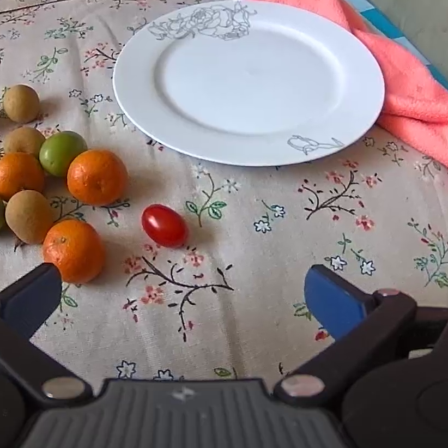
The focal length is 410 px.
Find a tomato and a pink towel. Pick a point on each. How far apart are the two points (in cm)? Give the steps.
Tomato: at (165, 225), depth ~ 20.8 cm
Pink towel: at (419, 110), depth ~ 25.5 cm
Offset in the image plane ~ 19.5 cm
Depth offset = 25.5 - 20.8 = 4.7 cm
Distance = sqrt(offset in the image plane**2 + depth offset**2) = sqrt(19.5**2 + 4.7**2) = 20.1 cm
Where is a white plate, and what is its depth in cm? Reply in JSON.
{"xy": [237, 83], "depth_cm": 29.5}
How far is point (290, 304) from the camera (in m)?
0.20
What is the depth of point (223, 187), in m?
0.24
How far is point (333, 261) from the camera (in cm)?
21.1
